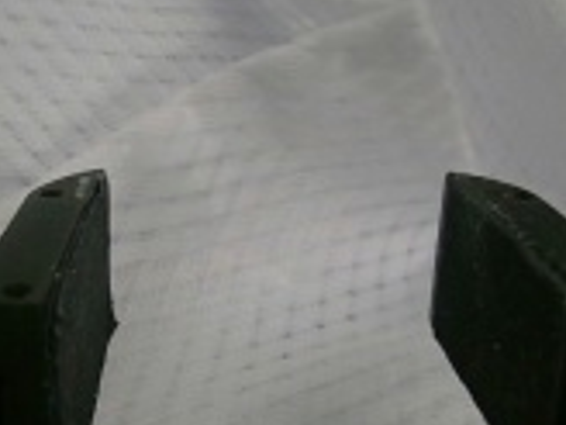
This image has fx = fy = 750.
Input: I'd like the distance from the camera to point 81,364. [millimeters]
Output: About 84 mm.
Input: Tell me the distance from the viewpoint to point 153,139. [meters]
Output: Approximately 0.147 m.
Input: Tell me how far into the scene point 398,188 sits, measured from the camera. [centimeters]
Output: I'd estimate 16.9 cm.
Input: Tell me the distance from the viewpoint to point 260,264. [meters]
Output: Roughly 0.147 m from the viewpoint.
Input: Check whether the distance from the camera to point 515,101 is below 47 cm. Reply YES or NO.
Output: YES
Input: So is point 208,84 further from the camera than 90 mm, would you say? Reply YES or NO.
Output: YES
